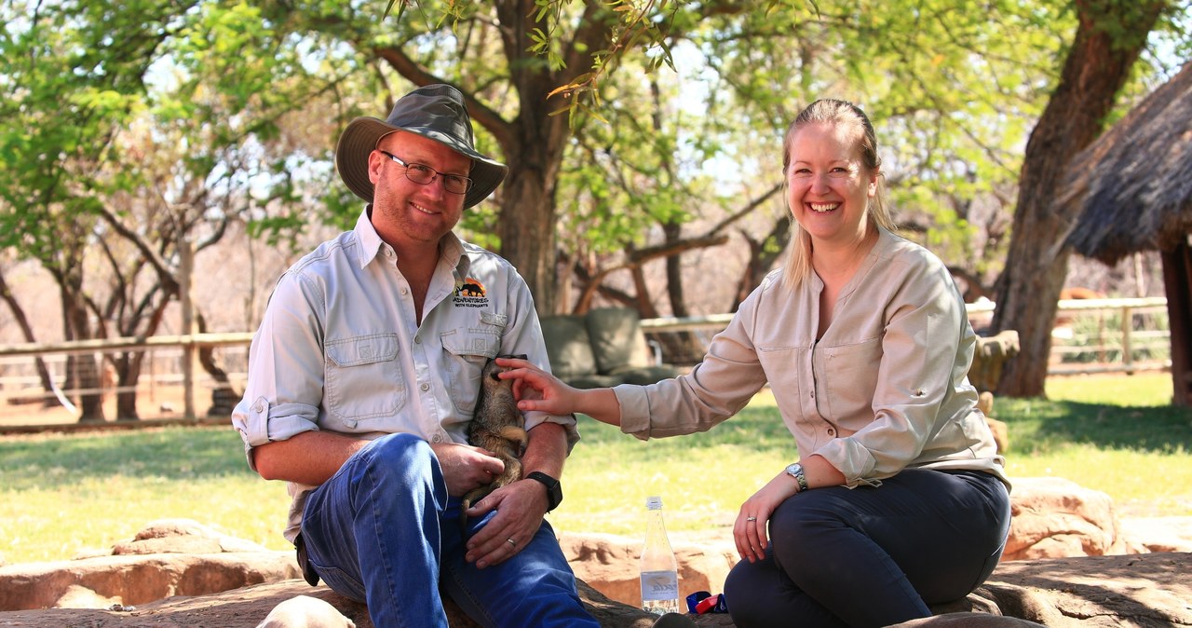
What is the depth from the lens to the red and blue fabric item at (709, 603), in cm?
349.0
